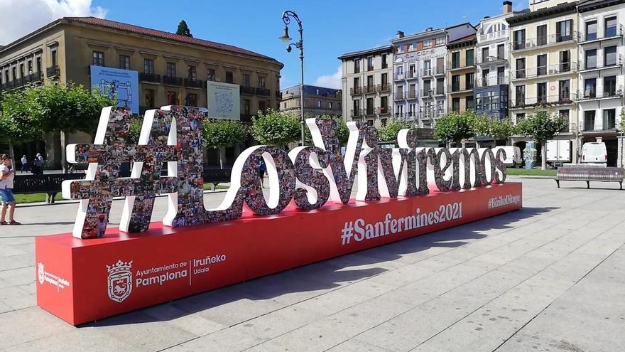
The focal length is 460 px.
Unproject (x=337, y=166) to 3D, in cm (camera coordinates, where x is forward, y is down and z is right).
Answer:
(800, -17, 44)

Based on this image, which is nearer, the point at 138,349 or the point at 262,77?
the point at 138,349

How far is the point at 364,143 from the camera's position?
28.2 ft

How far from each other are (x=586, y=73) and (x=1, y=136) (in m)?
51.0

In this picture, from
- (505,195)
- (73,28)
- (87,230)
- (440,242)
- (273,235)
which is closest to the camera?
(87,230)

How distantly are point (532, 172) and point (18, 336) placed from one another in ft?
114

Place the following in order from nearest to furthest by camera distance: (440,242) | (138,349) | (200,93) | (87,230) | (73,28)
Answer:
1. (138,349)
2. (87,230)
3. (440,242)
4. (73,28)
5. (200,93)

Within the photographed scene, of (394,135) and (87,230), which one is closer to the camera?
(87,230)

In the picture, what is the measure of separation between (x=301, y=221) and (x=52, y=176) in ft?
47.7

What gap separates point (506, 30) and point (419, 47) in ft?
36.8

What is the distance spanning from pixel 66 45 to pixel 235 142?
57.3ft

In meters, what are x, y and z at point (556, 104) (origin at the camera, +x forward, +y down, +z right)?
(48.75, -7.68, 26.13)

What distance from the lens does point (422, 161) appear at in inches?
395

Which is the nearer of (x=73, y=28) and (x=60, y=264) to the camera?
(x=60, y=264)

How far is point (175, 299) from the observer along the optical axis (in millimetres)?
5488

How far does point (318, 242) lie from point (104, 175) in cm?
343

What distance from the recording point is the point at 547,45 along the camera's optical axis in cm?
4941

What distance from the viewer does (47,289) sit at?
16.7 feet

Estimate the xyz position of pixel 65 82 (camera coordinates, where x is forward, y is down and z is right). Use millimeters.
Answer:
(40875, -8356, -22166)

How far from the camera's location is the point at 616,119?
44062 mm

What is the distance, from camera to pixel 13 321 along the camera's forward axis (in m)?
4.82

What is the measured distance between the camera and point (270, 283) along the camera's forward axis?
6.19 meters

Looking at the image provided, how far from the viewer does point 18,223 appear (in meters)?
11.6
